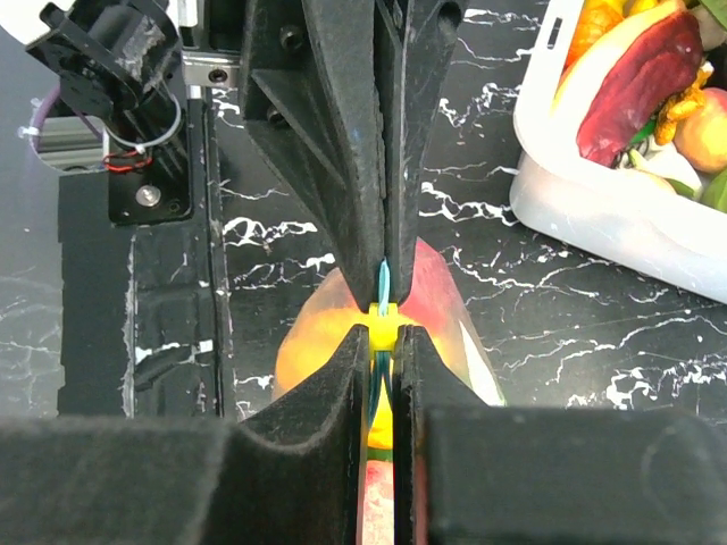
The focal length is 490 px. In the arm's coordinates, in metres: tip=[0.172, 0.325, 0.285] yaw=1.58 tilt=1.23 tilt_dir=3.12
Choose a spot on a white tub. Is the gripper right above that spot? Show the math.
White tub: at (649, 229)
Spot straight below the gripper: (366, 411)
Error right in the image ≈ 0.206 m
Error up in the image ≈ 0.123 m
Image right, in the arm's axes = (cos(yaw), sin(yaw)) = (cos(1.58), sin(1.58)) = (-0.009, 1.000)
Image up, in the arm's axes = (-sin(yaw), cos(yaw)) = (-1.000, -0.009)
Move = error right × image right + error up × image up = 0.206 × (-0.009, 1.000) + 0.123 × (-1.000, -0.009) = (-0.125, 0.205) m
New position = tip + move = (0.172, 0.325) + (-0.125, 0.205) = (0.047, 0.530) m
Length of the move = √((-0.125)² + 0.205²) = 0.240 m
Lined up (within 0.02 m)? 0.240 ≥ 0.02, so no
